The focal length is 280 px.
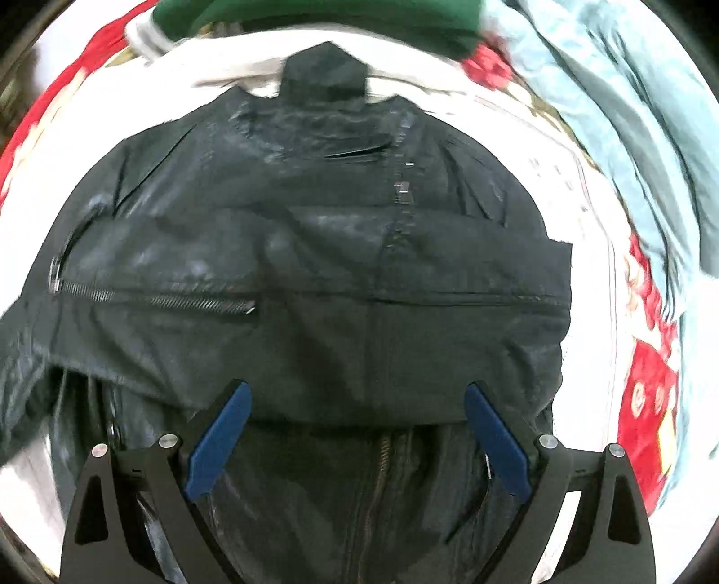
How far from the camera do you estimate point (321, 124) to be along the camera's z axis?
187 mm

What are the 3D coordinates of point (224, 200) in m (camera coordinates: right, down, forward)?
(-0.091, -0.069, 0.162)

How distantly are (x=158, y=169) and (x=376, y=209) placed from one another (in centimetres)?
17.7

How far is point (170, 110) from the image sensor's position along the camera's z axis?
160mm

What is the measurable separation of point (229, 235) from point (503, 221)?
20.3cm

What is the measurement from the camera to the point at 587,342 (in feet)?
0.648

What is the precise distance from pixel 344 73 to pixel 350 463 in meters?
0.311

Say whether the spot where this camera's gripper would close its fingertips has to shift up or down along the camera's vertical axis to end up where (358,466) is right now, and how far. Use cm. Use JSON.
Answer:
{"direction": "down", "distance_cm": 6.2}

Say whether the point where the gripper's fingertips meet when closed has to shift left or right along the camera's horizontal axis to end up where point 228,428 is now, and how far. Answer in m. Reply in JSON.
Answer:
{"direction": "left", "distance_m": 0.045}

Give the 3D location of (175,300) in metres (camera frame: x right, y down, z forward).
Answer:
(-0.111, -0.001, 0.139)

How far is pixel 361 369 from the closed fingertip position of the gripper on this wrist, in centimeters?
2.0

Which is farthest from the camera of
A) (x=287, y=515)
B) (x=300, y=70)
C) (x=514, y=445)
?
(x=300, y=70)

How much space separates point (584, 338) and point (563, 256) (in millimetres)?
86

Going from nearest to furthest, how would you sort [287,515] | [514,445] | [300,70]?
[514,445], [287,515], [300,70]

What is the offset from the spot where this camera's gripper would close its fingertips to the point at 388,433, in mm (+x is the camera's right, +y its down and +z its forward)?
(17, 43, 21)

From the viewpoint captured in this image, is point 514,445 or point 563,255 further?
point 563,255

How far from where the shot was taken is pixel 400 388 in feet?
0.489

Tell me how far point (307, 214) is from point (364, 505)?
18.6cm

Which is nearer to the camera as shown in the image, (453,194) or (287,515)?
(287,515)

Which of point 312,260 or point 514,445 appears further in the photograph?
point 312,260

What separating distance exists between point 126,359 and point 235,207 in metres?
0.124

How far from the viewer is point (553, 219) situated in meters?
0.223

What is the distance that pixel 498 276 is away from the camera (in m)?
0.171

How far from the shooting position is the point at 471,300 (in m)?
0.165

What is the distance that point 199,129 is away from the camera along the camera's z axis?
16.4 cm

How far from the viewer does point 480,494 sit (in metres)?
0.149

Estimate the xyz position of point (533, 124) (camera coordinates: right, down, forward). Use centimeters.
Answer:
(23.9, -24.2, 25.8)
